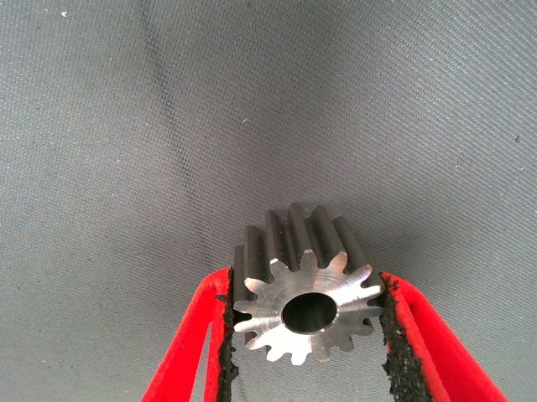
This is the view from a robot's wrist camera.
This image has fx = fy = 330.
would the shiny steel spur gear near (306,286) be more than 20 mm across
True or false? true
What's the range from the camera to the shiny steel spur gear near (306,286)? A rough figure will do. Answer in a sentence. Seen from the camera, the shiny steel spur gear near (306,286) lies at a depth of 3 in.
